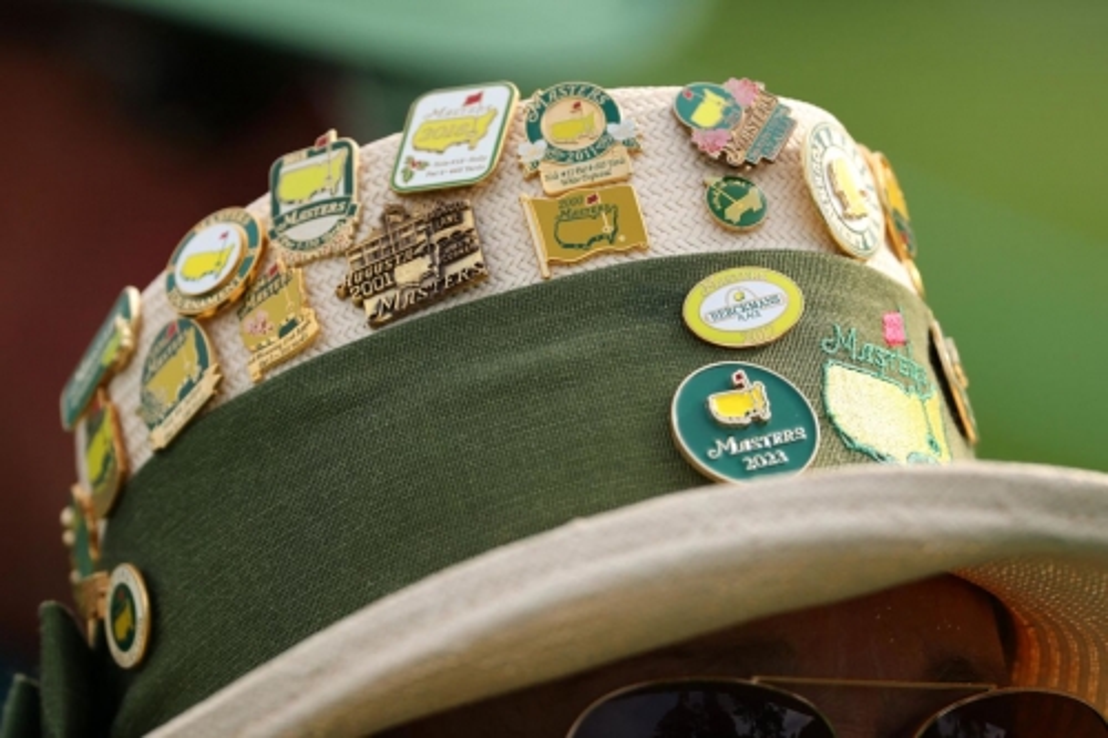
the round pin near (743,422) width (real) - 0.029 m.
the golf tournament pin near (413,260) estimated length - 0.031 m.
